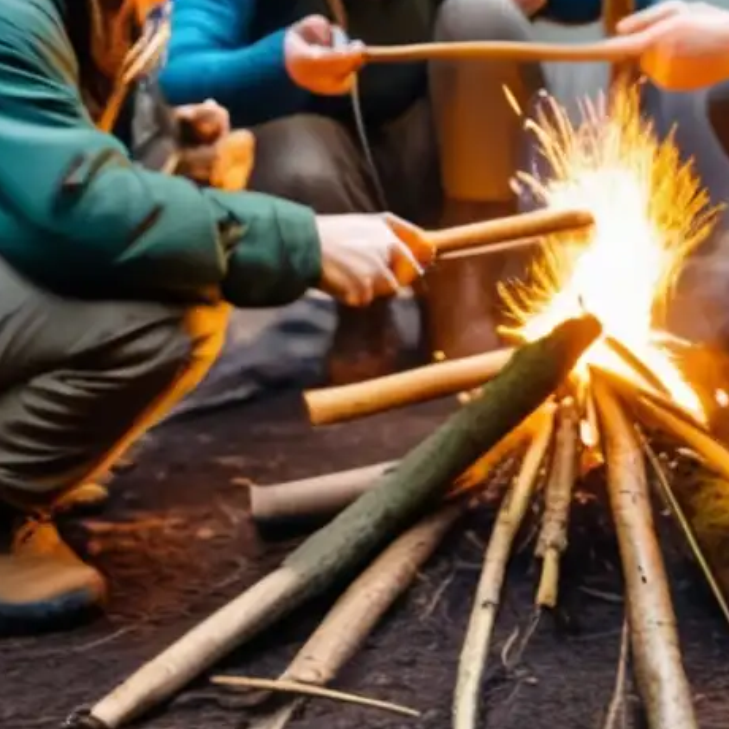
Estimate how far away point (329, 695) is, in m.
2.414
